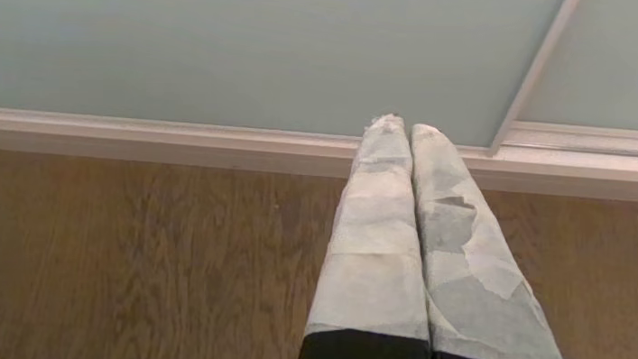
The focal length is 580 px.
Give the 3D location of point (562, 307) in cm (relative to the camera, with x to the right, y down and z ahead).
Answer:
(29.4, 15.3, 68.4)

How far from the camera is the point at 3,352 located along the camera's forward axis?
0.670 m

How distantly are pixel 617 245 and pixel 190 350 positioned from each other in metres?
0.539

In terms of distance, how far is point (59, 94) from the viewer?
72.5 cm

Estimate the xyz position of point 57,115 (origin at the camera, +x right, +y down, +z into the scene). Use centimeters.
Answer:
(-33.5, -8.3, 76.8)

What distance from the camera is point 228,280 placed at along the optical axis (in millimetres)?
694

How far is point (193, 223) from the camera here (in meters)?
0.724

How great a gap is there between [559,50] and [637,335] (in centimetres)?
35.8

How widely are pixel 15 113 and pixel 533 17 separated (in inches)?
25.20

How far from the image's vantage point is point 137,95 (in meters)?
0.709

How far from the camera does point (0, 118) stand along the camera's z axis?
76.8 cm

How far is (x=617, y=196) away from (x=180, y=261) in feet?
1.862

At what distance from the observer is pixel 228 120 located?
74.1cm

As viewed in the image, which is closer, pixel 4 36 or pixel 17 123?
pixel 4 36

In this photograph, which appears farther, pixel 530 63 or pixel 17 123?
pixel 17 123

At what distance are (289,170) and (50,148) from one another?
311 millimetres

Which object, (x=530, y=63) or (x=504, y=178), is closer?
(x=530, y=63)

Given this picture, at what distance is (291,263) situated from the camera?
0.699m

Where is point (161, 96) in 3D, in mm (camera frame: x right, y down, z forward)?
(-186, -100, 708)

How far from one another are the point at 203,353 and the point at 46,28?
380 mm

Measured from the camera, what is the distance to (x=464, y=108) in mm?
672
